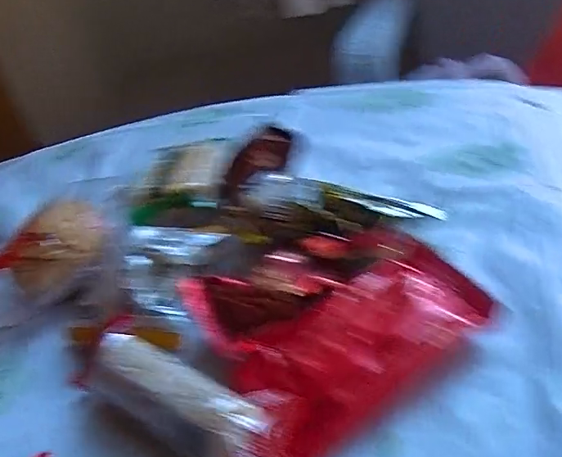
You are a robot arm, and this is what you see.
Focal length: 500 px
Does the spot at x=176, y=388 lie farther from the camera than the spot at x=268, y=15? No.
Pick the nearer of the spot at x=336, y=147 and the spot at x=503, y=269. The spot at x=503, y=269.
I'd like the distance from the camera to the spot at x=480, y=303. ~19.6 centimetres.
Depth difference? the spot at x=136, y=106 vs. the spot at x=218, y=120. ~119.5 centimetres.
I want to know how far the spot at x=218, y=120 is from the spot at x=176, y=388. ~32.8 centimetres.
